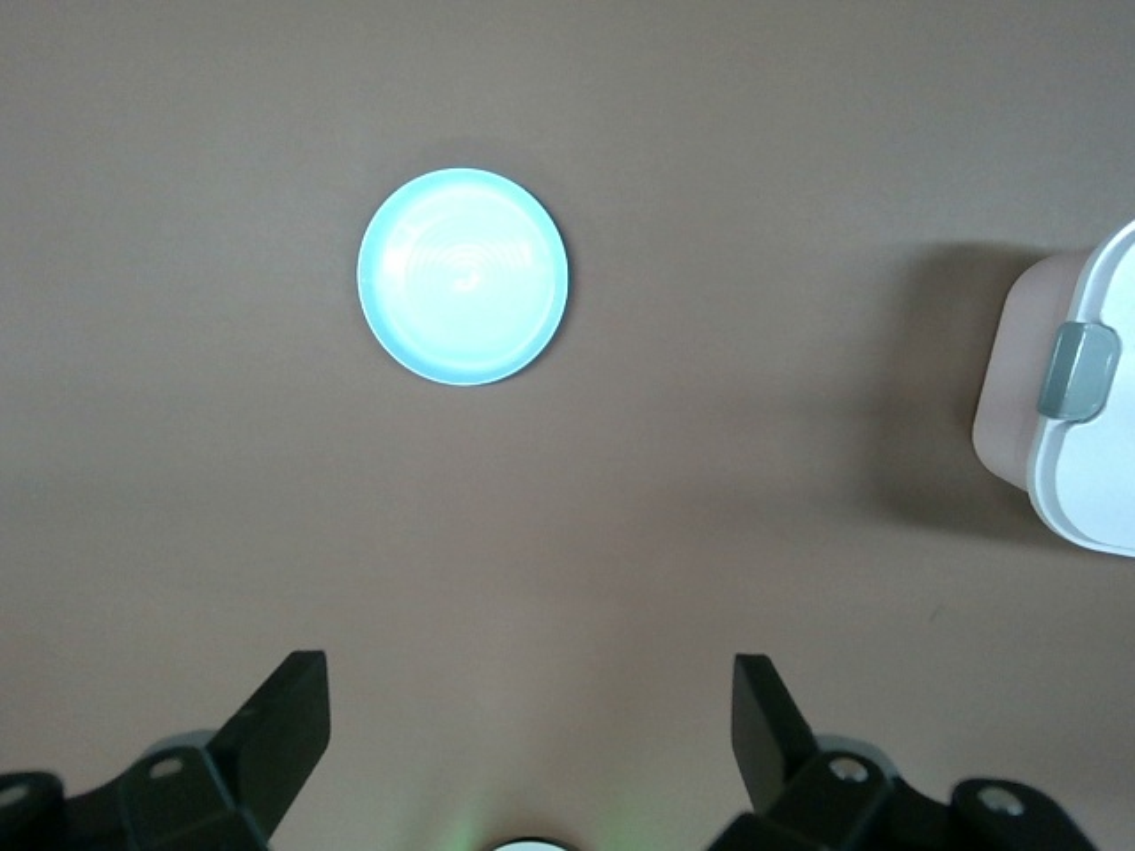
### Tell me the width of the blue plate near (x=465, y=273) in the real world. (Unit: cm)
18.5 cm

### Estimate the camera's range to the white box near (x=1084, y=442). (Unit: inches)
18.1 in

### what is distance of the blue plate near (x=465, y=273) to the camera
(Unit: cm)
60.3 cm

